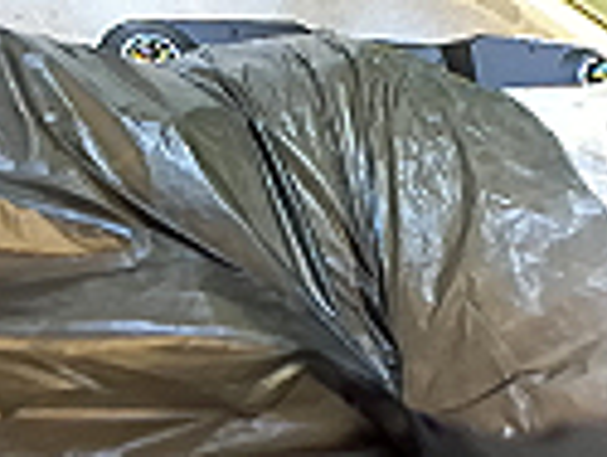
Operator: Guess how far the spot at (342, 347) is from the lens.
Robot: From where the picture was taken, the spot at (342, 347) is about 12.2 cm away.
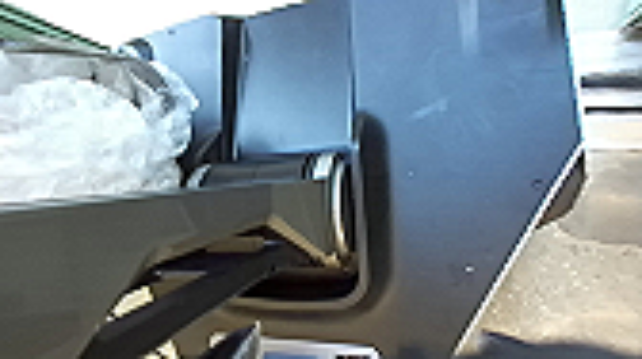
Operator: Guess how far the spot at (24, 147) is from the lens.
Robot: From where the picture was taken, the spot at (24, 147) is about 25.0 cm away.
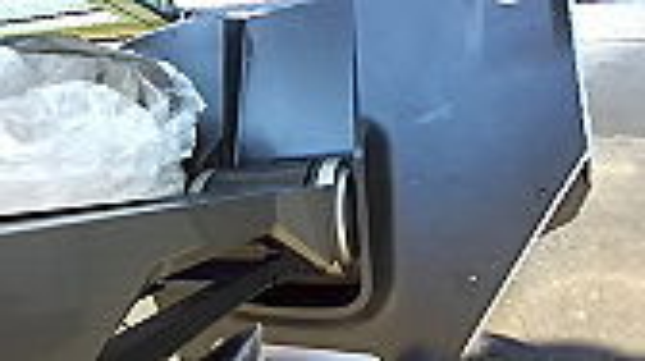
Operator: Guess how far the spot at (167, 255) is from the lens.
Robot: From where the picture was taken, the spot at (167, 255) is about 15.9 cm away.
